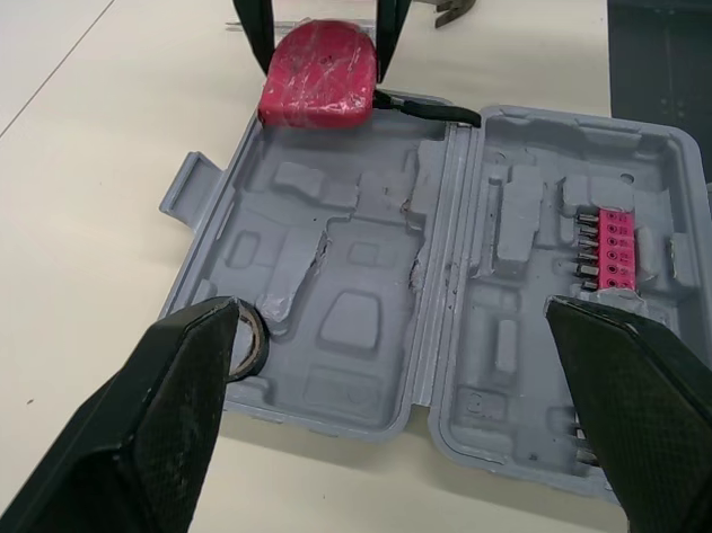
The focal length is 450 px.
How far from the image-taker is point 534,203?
0.728ft

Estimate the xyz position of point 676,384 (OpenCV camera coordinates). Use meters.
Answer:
(0.045, 0.017, 0.061)

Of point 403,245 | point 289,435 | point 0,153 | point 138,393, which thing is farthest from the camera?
point 0,153

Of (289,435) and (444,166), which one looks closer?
(289,435)

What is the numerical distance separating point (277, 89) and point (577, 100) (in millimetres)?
190

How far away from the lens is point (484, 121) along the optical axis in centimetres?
24.7

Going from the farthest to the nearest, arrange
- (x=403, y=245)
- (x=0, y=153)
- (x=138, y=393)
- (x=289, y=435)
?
(x=0, y=153) → (x=403, y=245) → (x=289, y=435) → (x=138, y=393)

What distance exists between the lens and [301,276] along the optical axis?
8.55 inches

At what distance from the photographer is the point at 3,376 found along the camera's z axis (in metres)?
0.214

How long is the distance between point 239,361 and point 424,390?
83mm

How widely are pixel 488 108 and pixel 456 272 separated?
106 millimetres

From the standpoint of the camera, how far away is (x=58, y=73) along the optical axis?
339mm

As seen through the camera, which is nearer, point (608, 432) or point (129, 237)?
point (608, 432)

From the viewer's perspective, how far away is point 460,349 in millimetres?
195

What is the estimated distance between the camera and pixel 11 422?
0.203m

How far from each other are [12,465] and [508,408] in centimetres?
21.8

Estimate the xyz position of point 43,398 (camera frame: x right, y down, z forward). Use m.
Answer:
(-0.149, 0.063, 0.207)

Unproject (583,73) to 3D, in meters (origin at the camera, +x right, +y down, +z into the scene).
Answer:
(0.153, -0.129, 0.292)

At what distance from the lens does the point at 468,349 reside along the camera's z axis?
7.68 inches

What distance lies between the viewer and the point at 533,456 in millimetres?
175

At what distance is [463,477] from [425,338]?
58 mm

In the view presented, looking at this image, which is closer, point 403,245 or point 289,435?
point 289,435

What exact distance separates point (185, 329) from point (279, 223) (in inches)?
6.65
